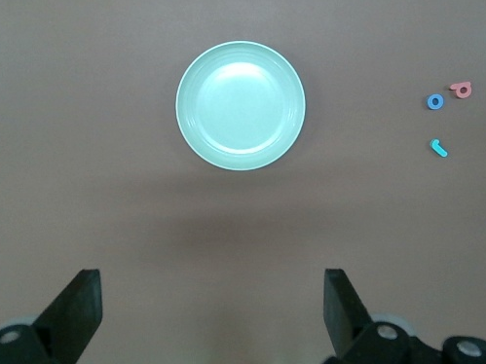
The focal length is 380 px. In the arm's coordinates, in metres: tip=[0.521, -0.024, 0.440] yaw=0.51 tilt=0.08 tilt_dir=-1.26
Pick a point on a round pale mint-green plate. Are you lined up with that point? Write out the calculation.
Round pale mint-green plate: pixel (240, 96)
Going straight down, the gripper lands at: (235, 128)
Offset right in the image ≈ 0.008 m
Offset up in the image ≈ 0.051 m
Image right, in the arm's axes = (cos(yaw), sin(yaw)) = (cos(0.51), sin(0.51)) = (0.873, 0.488)
Image up, in the arm's axes = (-sin(yaw), cos(yaw)) = (-0.488, 0.873)
Move = offset right × image right + offset up × image up = 0.008 × (0.873, 0.488) + 0.051 × (-0.488, 0.873) = (-0.018, 0.048) m
New position = tip + move = (0.521, -0.024) + (-0.018, 0.048) = (0.503, 0.024) m
Length of the move = √((-0.018)² + 0.048²) = 0.051 m
Lined up (within 0.02 m)? 0.051 ≥ 0.02, so no
